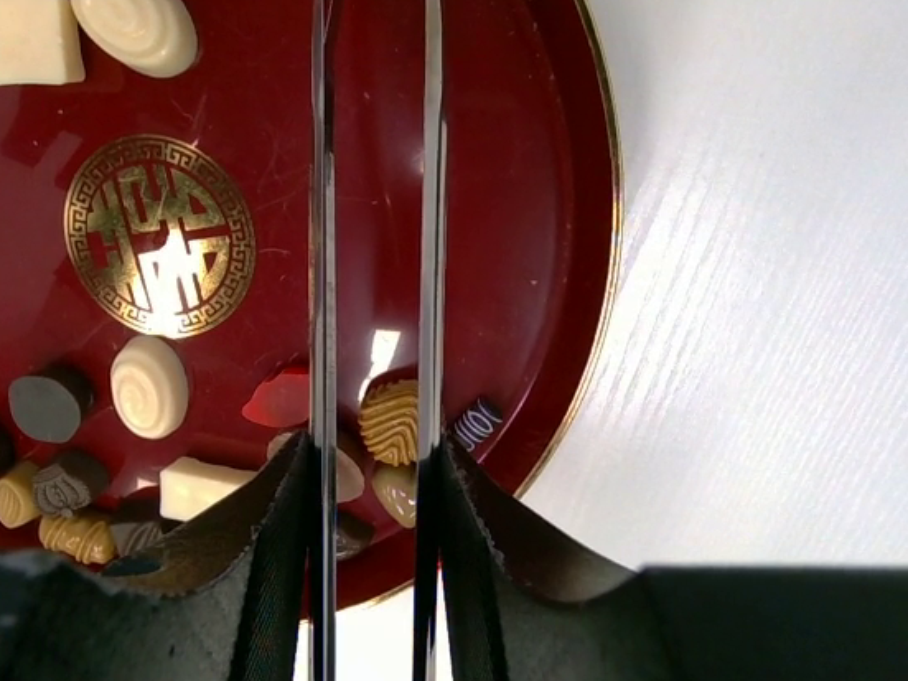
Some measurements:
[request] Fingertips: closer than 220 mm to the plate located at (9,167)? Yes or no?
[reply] Yes.
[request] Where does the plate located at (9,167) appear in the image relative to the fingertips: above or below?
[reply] Above.
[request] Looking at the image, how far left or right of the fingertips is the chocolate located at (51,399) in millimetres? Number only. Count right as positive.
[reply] -120
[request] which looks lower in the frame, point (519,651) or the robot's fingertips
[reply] Point (519,651).
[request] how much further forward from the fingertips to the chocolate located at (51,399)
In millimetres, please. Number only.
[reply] 60
